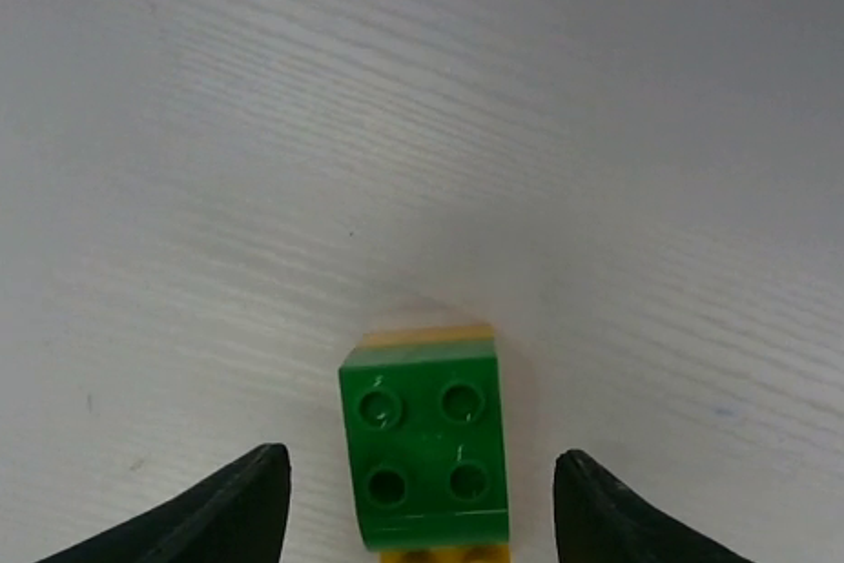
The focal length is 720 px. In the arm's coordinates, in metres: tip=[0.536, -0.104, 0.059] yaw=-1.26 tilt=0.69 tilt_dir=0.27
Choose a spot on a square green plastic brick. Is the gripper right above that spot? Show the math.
Square green plastic brick: at (423, 410)
Where the gripper would land: (416, 461)
Error right in the picture: about 0.001 m
Error up in the picture: about 0.013 m
Picture right, in the arm's axes = (cos(yaw), sin(yaw)) = (cos(-1.26), sin(-1.26)) = (0.306, -0.952)
Picture up, in the arm's axes = (-sin(yaw), cos(yaw)) = (0.952, 0.306)
Move = error right * picture right + error up * picture up = 0.001 * (0.306, -0.952) + 0.013 * (0.952, 0.306) = (0.013, 0.003) m
New position = tip + move = (0.536, -0.104) + (0.013, 0.003) = (0.549, -0.101) m
Distance to move = sqrt(0.013^2 + 0.003^2) = 0.013 m
Lined up (within 0.02 m)? 0.013 < 0.02, so yes
